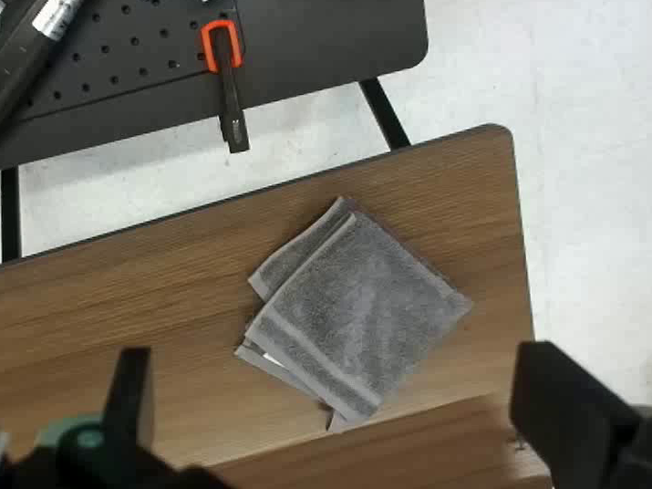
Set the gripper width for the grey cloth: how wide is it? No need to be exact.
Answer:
Roughly 8 inches
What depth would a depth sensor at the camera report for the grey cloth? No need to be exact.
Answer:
Roughly 26 inches
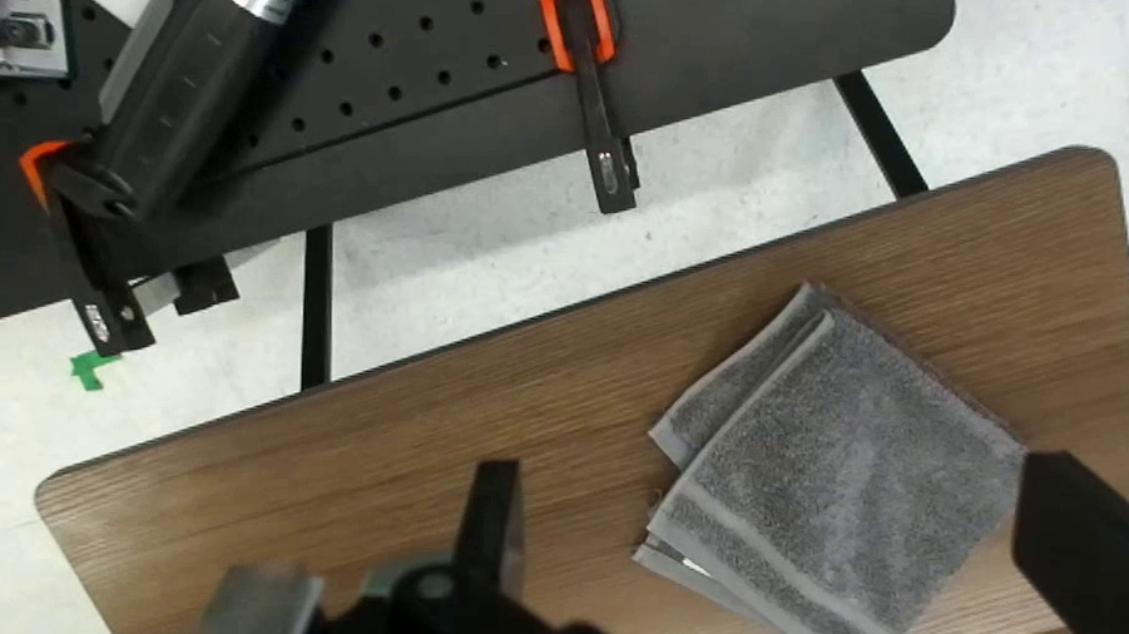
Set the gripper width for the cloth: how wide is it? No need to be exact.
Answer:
Roughly 8 inches
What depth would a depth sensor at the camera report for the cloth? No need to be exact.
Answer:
Roughly 21 inches
